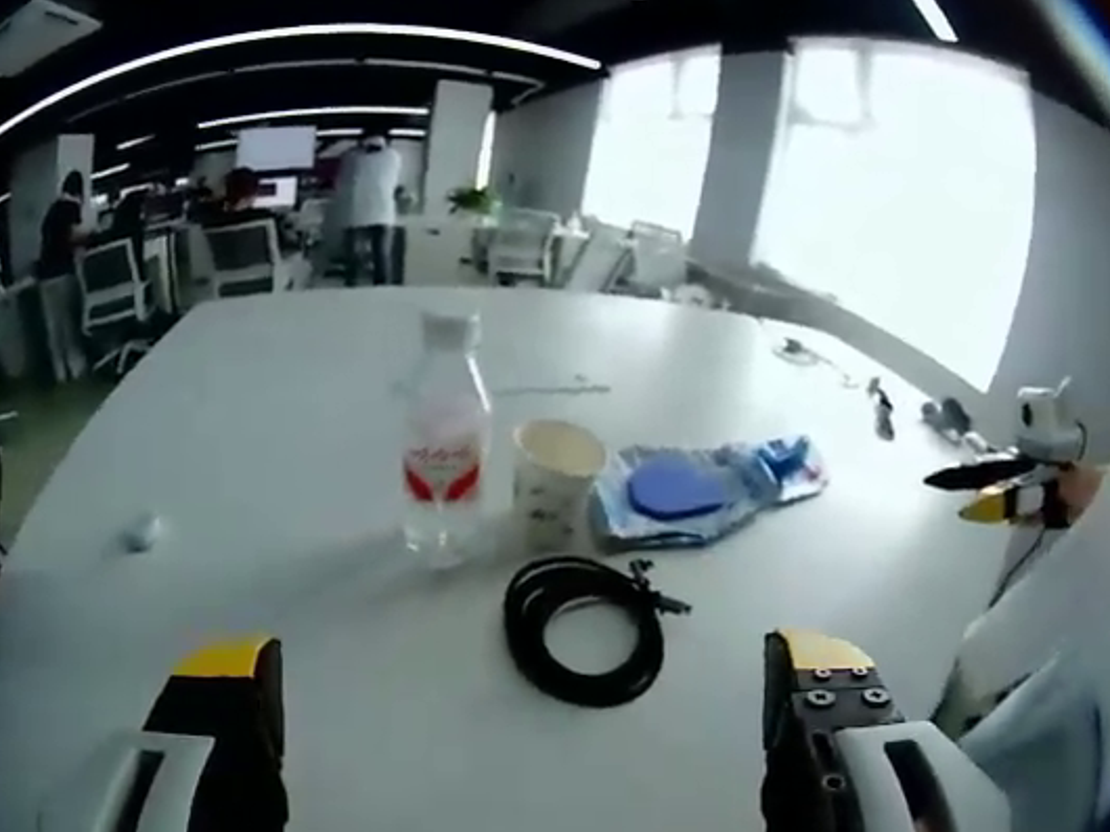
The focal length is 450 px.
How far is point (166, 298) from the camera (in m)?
2.544
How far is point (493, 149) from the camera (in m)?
5.549
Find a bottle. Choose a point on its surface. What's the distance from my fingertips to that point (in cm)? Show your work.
Where the fingertips would meet: at (499, 624), depth ≈ 12.4 cm
Bottle: at (445, 436), depth ≈ 25.1 cm
Ahead = object depth − fingertip depth = 25.1 − 12.4 = 12.7 cm
Right of the fingertips ≈ -3.3 cm
Down from the fingertips ≈ -6.0 cm
Total distance = √(ahead² + right² + down²) = √(12.7² + (-3.3)² + (-6.0)²) = 14.4 cm
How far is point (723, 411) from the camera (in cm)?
61.7
